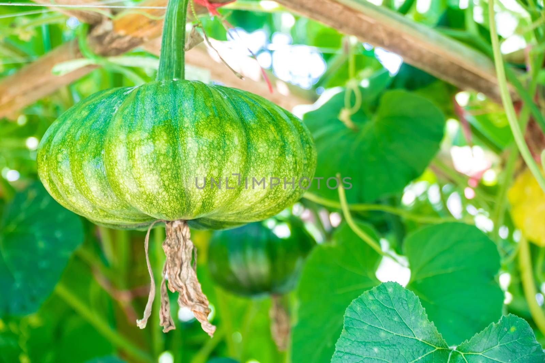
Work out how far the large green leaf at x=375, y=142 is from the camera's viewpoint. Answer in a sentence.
Relative to the camera, the large green leaf at x=375, y=142 sits at a depth of 79.8 centimetres.
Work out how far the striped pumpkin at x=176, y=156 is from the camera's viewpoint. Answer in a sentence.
Relative to the camera, the striped pumpkin at x=176, y=156 sits at a depth of 50.7 centimetres.
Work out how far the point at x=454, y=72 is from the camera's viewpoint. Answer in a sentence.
Relative to the camera, the point at x=454, y=72 sits at a depth of 78.1 centimetres.
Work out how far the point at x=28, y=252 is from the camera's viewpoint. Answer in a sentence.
Relative to the camera, the point at x=28, y=252 sits at a depth of 85.9 centimetres.
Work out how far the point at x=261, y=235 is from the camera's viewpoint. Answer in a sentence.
Relative to the camera, the point at x=261, y=235 sits at a depth of 98.8 centimetres.
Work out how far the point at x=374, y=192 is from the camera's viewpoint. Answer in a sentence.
Relative to the camera, the point at x=374, y=192 sits at a depth of 78.8 centimetres.
